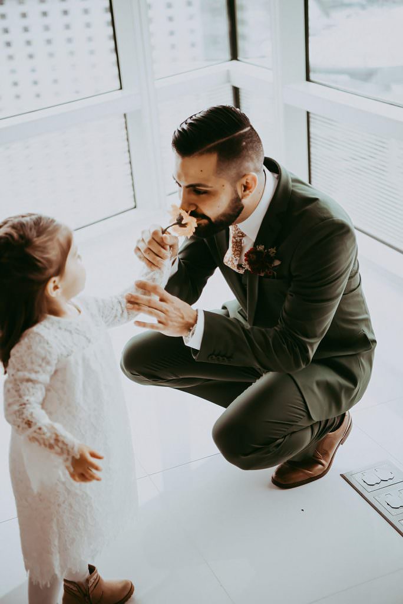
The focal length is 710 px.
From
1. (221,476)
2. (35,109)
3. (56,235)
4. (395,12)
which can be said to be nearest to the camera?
(56,235)

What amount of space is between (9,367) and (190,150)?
751 millimetres

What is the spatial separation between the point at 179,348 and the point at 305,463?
53 centimetres

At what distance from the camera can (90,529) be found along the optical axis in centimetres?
167

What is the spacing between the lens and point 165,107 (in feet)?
13.7

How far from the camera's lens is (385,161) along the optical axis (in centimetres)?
338

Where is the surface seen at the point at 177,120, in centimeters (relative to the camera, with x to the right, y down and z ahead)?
(-14, -108, 425)

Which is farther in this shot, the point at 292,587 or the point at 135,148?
the point at 135,148

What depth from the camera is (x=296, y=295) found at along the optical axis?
1954mm

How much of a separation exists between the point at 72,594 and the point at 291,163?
274cm

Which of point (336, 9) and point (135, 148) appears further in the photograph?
point (135, 148)

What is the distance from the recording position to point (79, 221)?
160 inches

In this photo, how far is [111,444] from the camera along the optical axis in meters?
1.68

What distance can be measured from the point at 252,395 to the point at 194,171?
666mm

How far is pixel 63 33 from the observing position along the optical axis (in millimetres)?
3621

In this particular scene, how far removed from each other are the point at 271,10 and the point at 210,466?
7.75 feet

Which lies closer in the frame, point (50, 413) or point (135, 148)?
point (50, 413)

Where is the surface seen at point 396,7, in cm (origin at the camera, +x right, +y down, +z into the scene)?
(84, -126, 306)

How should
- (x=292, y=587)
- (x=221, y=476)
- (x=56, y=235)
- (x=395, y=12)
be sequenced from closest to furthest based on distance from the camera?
(x=56, y=235)
(x=292, y=587)
(x=221, y=476)
(x=395, y=12)

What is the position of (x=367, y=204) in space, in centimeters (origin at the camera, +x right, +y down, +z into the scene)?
(84, -49, 362)

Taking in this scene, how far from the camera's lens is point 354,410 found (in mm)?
2541

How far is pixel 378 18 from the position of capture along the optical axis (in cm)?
318

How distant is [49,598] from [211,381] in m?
0.91
